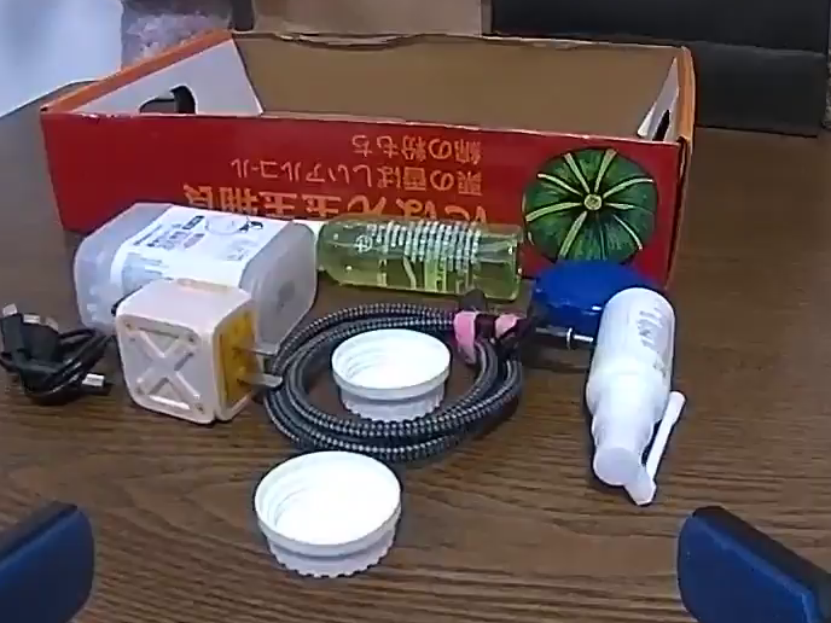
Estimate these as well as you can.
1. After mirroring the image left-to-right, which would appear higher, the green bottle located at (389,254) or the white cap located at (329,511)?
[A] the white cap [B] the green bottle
B
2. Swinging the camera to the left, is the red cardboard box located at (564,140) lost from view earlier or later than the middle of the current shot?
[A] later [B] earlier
B
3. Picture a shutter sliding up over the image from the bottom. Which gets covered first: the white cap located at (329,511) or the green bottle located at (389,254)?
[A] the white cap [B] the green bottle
A
